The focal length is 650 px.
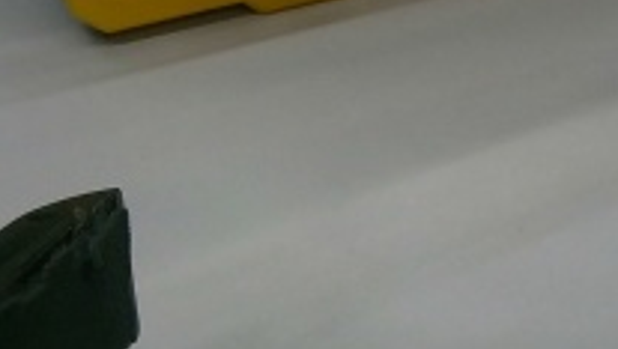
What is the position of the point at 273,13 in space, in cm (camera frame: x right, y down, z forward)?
(-1.5, -7.3, 30.2)

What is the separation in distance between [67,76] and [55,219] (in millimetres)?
200

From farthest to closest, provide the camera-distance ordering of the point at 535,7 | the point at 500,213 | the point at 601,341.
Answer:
the point at 535,7 > the point at 500,213 > the point at 601,341

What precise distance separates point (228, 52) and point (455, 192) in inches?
4.69

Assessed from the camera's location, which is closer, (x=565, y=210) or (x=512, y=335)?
(x=512, y=335)

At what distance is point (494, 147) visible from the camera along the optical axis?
0.762 feet

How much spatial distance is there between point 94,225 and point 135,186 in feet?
0.469

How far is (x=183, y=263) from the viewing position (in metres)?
0.201

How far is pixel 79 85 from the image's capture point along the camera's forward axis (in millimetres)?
267

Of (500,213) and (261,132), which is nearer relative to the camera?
(500,213)

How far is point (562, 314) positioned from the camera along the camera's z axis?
180 millimetres

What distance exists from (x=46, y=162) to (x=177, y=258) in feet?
0.219

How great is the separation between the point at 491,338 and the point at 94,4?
199 millimetres

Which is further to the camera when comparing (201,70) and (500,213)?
(201,70)

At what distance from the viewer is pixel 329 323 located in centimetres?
18.3

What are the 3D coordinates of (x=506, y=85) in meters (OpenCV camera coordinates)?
(0.081, -0.037, 0.260)

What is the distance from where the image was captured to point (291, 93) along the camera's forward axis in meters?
0.259

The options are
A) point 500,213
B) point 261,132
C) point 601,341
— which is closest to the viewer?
point 601,341

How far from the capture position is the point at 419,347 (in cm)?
17.5

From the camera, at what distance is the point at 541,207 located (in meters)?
0.210

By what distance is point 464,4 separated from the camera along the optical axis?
0.306 meters

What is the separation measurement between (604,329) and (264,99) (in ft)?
0.489

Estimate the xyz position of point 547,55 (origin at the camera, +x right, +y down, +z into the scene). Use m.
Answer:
(0.104, -0.052, 0.274)
